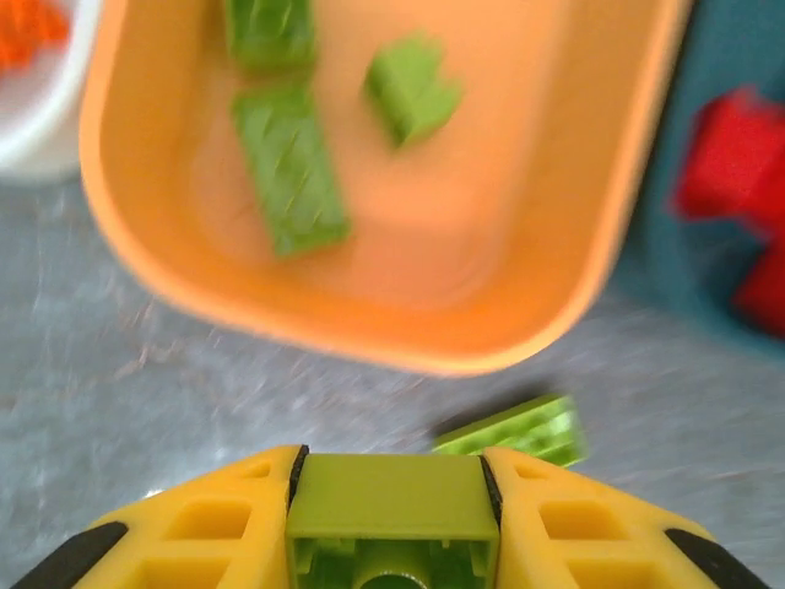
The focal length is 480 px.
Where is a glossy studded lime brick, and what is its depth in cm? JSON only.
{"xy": [276, 122], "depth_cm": 18.9}
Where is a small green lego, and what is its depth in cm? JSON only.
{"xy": [415, 101], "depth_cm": 17.5}
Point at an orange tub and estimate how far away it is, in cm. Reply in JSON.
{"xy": [481, 248], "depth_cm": 21.4}
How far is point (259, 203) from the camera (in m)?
0.20
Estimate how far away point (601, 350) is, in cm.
23.1
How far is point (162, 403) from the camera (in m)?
0.20
